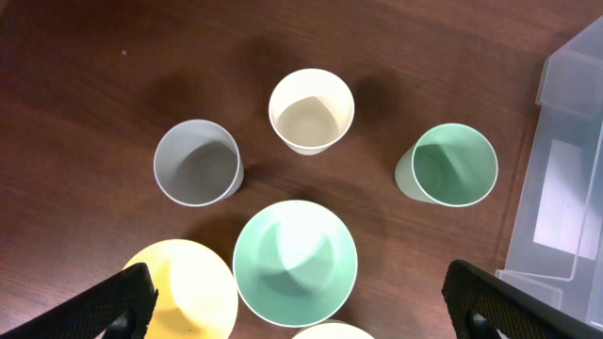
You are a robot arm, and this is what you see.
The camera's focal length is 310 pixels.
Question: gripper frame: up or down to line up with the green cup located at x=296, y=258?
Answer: Down

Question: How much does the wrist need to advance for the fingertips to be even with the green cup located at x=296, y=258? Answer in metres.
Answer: About 0.191 m

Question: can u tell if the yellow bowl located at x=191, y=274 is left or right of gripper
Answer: Left

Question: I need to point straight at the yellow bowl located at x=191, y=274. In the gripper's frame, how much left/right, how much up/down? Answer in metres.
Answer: 0.122 m left and 0.179 m down

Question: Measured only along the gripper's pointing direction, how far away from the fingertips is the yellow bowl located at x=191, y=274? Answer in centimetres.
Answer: About 18.0 cm

